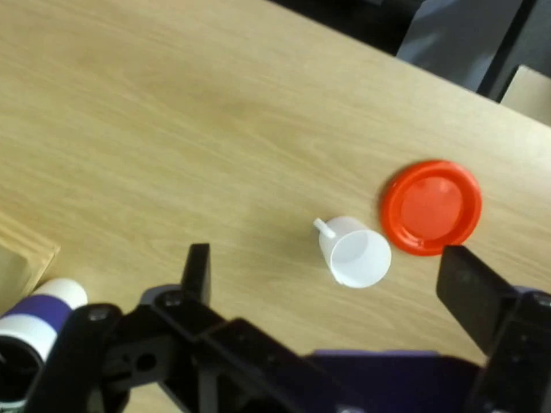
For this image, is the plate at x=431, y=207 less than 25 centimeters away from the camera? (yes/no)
No.
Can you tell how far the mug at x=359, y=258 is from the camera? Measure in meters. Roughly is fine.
It's 0.51 meters away.
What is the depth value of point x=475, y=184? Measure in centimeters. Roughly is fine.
Roughly 58 centimeters from the viewpoint.
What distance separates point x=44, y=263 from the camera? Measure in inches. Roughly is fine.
20 inches from the camera.
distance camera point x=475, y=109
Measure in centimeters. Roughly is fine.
57 centimeters, roughly.
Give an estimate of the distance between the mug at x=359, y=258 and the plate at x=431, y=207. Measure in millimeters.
It comes to 144 millimeters.
